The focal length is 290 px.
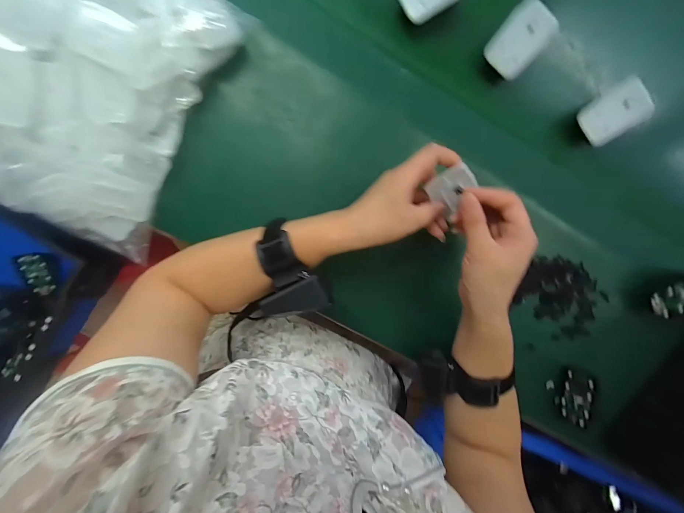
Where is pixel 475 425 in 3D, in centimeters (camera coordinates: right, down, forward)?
(15.1, 19.1, 33.2)

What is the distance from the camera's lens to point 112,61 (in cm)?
27.1

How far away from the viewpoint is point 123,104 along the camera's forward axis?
0.28m

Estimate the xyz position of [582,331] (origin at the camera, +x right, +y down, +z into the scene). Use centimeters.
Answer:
(30.5, 9.5, 37.2)

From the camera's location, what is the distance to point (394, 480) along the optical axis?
0.23 metres

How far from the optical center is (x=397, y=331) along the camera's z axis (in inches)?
14.35

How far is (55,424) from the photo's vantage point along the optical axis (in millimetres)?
158

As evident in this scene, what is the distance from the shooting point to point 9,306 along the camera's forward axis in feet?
1.43

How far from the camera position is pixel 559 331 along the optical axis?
1.245ft

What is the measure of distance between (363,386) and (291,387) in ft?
0.51

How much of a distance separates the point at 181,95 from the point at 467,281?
0.34 metres

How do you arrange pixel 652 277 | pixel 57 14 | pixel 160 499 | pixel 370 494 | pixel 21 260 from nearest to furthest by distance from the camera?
1. pixel 160 499
2. pixel 370 494
3. pixel 57 14
4. pixel 652 277
5. pixel 21 260

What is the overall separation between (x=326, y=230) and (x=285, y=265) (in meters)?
0.05

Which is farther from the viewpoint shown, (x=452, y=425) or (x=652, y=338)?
(x=652, y=338)

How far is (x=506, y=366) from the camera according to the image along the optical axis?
0.30 metres

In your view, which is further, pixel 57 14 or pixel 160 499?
pixel 57 14

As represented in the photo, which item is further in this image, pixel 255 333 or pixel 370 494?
pixel 255 333

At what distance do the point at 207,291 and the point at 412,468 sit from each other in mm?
235

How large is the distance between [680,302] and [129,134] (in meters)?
0.65

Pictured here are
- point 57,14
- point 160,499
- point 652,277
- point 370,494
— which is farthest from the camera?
point 652,277

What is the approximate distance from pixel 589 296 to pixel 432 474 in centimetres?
30.9

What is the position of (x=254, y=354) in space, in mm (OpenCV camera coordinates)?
(-111, 124, 372)

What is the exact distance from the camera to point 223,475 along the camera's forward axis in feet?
0.56
